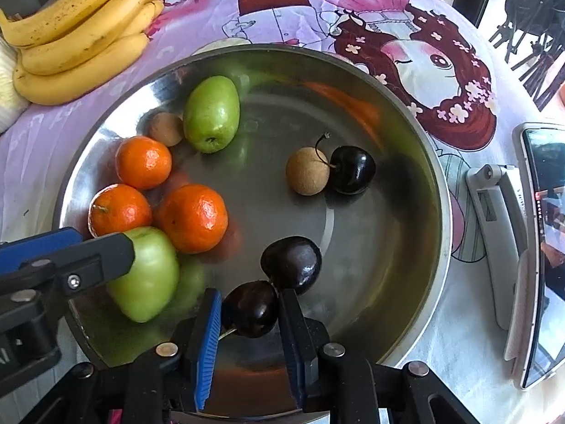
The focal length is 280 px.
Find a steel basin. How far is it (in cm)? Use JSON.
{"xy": [401, 266], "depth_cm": 12.9}
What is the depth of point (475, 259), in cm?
12.9
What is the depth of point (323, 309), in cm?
13.9
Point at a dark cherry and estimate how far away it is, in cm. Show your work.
Location: (250, 310)
Endpoints: (250, 282), (250, 338)
Size in the image = 338 - 282 = 56 px
Physical size ≈ 2.5 cm
Distance = focal length × physical size / size in the image = 280 × 2.5 / 56 = 12.5 cm
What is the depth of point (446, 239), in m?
0.11
